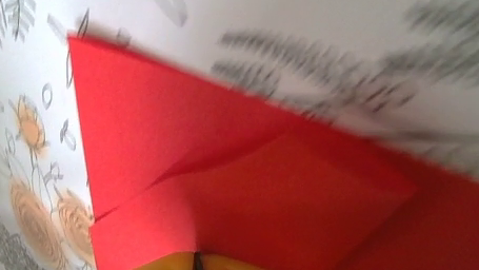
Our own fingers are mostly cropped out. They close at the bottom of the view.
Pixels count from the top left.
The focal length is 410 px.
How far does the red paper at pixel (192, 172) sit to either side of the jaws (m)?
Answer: 0.002 meters left
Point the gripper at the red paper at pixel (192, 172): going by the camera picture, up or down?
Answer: up
